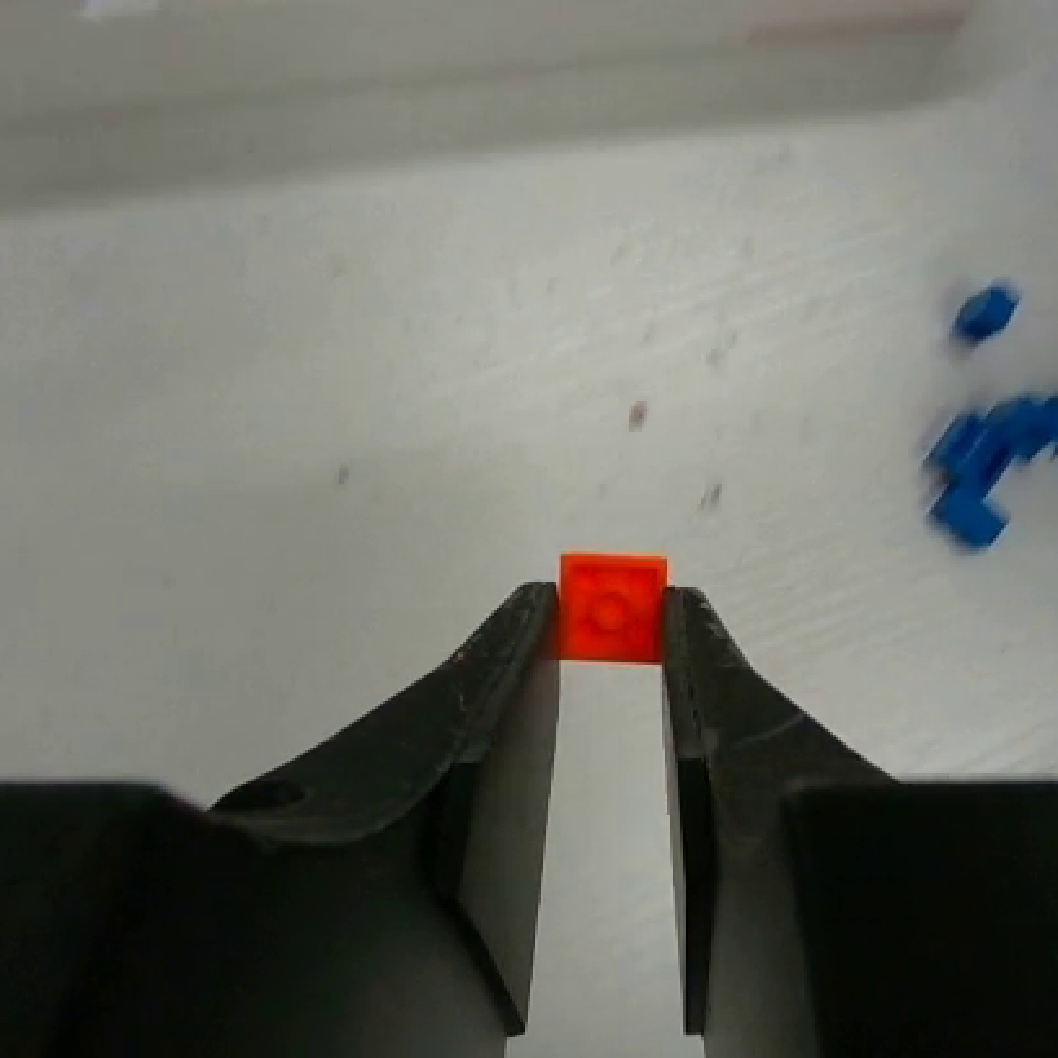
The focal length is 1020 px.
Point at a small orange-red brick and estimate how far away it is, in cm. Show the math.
Pixel: (609, 604)
Opposite edges: (609, 660), (614, 554)
Size in the image = sqrt((614 - 609)^2 + (660 - 554)^2) = 106 px
Actual size: about 1.6 cm
Depth = focal length * actual size / size in the image = 1020 * 1.6 / 106 = 15.4 cm
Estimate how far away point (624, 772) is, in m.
0.23
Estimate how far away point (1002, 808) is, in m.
0.03
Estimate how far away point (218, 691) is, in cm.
22.2
